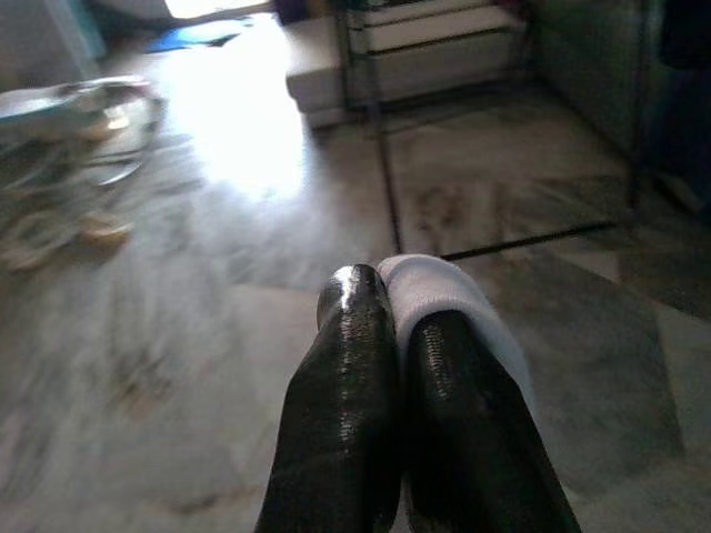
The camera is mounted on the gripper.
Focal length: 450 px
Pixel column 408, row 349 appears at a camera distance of 2.7 in.
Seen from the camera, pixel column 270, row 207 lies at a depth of 49.3 in.
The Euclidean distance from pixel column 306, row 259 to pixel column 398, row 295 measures 39.9 in.
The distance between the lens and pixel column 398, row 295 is 3.1 in.
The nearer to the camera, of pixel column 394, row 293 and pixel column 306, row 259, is pixel column 394, row 293.
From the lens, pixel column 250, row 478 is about 29.8 in away.
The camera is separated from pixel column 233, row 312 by 39.1 in.
